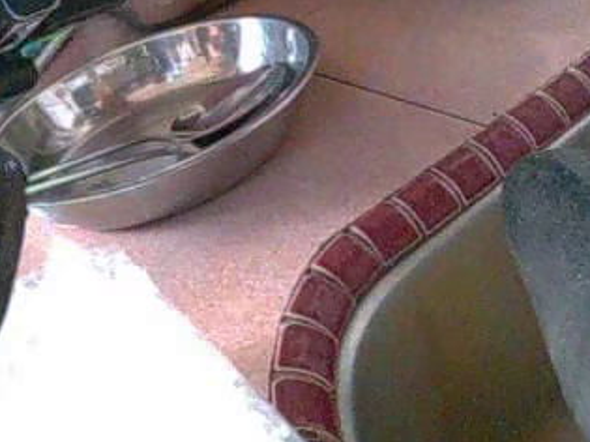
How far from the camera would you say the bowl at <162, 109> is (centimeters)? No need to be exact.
37

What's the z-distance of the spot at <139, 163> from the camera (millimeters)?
327

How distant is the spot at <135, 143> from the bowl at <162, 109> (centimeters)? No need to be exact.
3

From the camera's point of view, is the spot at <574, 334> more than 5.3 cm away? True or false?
True

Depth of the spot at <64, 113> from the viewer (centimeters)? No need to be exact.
37

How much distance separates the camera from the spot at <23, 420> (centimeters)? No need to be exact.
20

